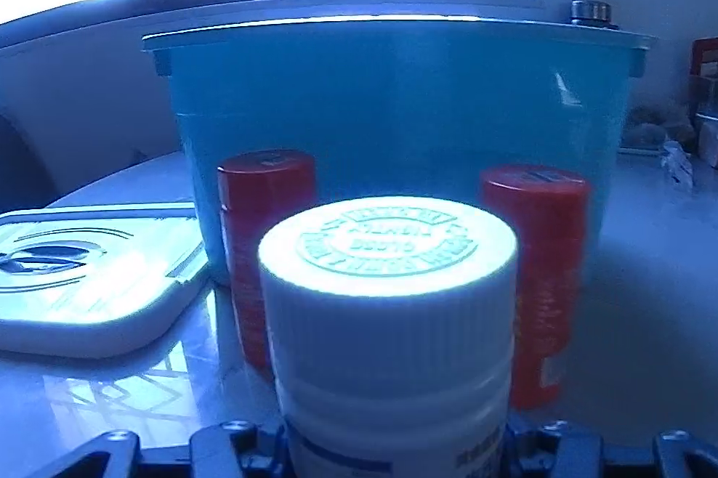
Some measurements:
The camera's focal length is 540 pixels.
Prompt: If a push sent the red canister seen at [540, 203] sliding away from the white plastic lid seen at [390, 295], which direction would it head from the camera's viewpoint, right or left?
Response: right

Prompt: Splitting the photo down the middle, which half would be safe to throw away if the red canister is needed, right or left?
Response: left

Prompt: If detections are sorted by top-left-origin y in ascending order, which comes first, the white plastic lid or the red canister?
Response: the red canister

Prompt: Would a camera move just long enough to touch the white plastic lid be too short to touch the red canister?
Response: yes

